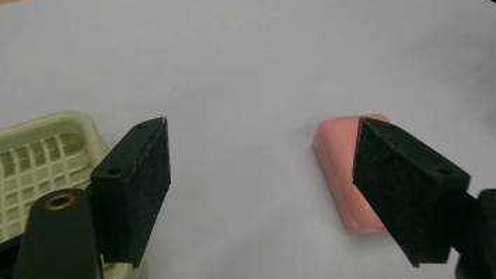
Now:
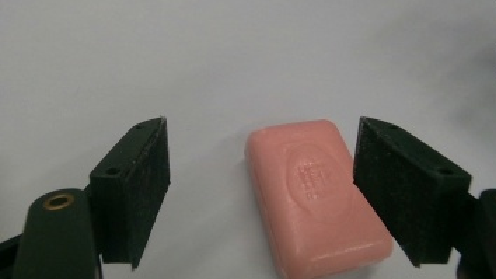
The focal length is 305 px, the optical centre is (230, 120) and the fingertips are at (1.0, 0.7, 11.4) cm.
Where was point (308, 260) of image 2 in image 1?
[373, 214]
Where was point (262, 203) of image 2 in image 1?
[333, 176]
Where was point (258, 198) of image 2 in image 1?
[328, 173]
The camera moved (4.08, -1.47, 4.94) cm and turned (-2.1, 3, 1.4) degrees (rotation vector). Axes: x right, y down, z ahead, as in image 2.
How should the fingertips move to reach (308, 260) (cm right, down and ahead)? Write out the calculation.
Same point in image 1: (373, 214)
Lens distortion: small
Corrected for the turn = (373, 214) rotated by (2.1, -3, -1.4) degrees = (355, 197)
Parallax in y = 197 - 260 = -63 px
Pixels from centre = 197 - 120 = 77 px
Depth = (focal length × move down - pixels from centre × move ahead) / parallax = (305 × (-1.47) - 77 × 4.94) / (-63) = (-448.35 - 380.38) / (-63) = -828.73 / (-63) = 13.2 cm
Right of the camera = (x - centre x) × depth / focal length = (308 - 230) × 13.2 / 305 = 3.4 cm
Down from the camera = (y - centre y) × depth / focal length = (260 - 120) × 13.2 / 305 = 6.1 cm
From the fingertips = (right, down, depth) - fingertips = (3.4, 6.1, 13.2) - (1.0, 0.7, 11.4) = (2.4, 5.4, 1.8) cm
Between the fingers? no
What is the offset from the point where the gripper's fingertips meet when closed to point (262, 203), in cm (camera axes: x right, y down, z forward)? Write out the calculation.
Same point in image 1: (333, 176)
Lens distortion: small
Corrected for the turn = (333, 176) rotated by (2.1, -3, -1.4) degrees = (316, 161)
Parallax in x = 316 - 262 = 54 px
Pixels from centre = 316 - 230 = 86 px
Depth = (focal length × move right - pixels from centre × move ahead) / parallax = (305 × 4.08 - 86 × 4.94) / 54 = (1244.4 - 424.84) / 54 = 819.56 / 54 = 15.2 cm
Right of the camera = (x - centre x) × depth / focal length = (262 - 230) × 15.2 / 305 = 1.6 cm
Down from the camera = (y - centre y) × depth / focal length = (203 - 120) × 15.2 / 305 = 4.1 cm
From the fingertips = (right, down, depth) - fingertips = (1.6, 4.1, 15.2) - (1.0, 0.7, 11.4) = (0.6, 3.4, 3.8) cm
Between the fingers? no
